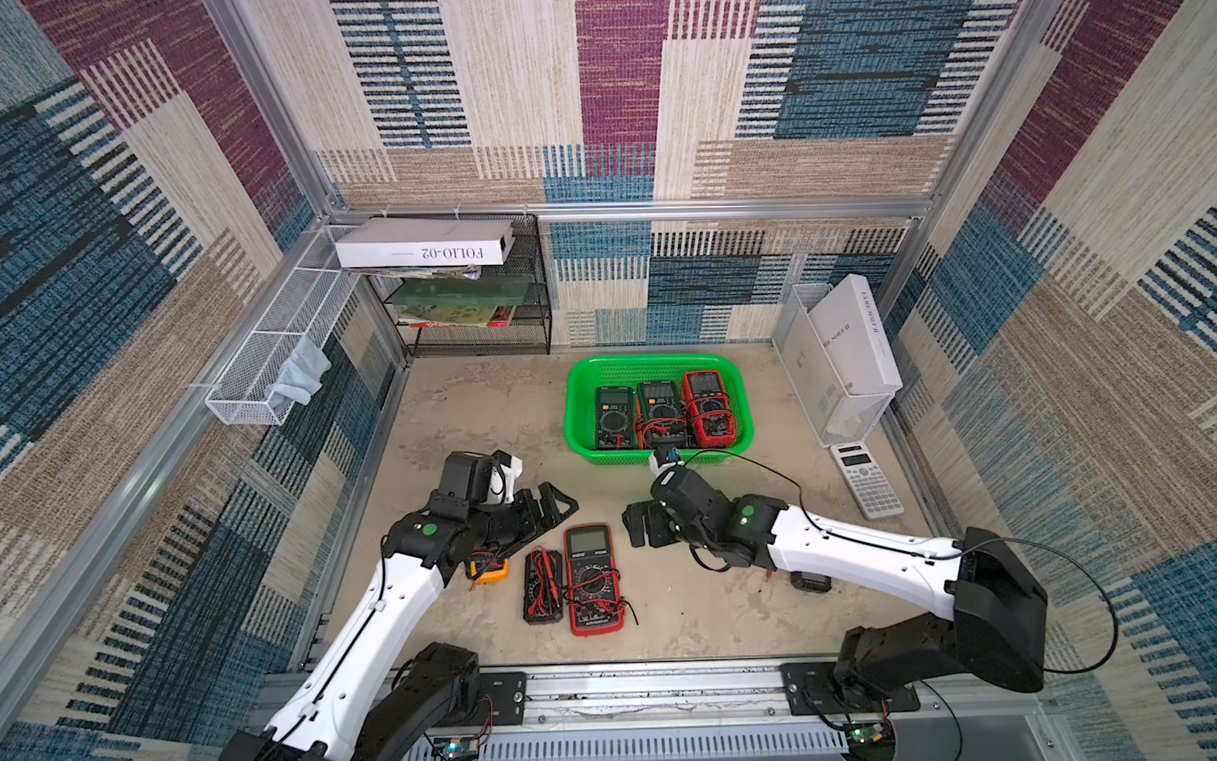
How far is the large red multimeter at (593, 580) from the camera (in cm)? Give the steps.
Endpoints: (587, 525), (599, 635)
Physical size: about 18.6 cm
Size in the image = sqrt((599 - 587)^2 + (635 - 525)^2) = 111 px
Focal length: about 480 px
Distance = focal length * physical size / size in the image = 480 * 18.6 / 111 = 80.4 cm
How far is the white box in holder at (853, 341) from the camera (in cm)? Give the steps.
Endpoints: (825, 353), (881, 329)
Physical size: about 11.7 cm
Size in the image = sqrt((881 - 825)^2 + (353 - 329)^2) = 61 px
Distance = focal length * physical size / size in the image = 480 * 11.7 / 61 = 92.1 cm
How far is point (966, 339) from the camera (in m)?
0.906
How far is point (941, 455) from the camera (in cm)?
98.7
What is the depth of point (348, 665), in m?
0.436
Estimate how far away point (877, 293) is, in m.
1.140
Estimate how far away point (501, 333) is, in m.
1.208
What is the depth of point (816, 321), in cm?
107.7
